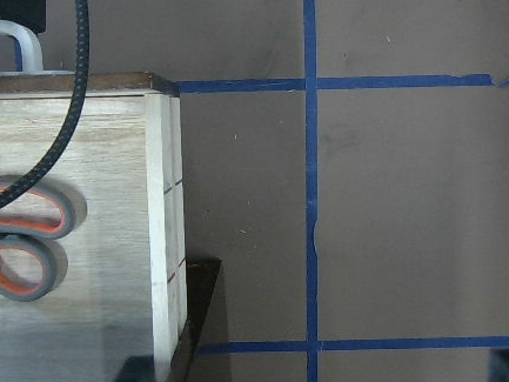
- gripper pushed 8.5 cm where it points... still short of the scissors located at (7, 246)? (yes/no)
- yes
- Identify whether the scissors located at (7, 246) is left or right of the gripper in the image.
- left
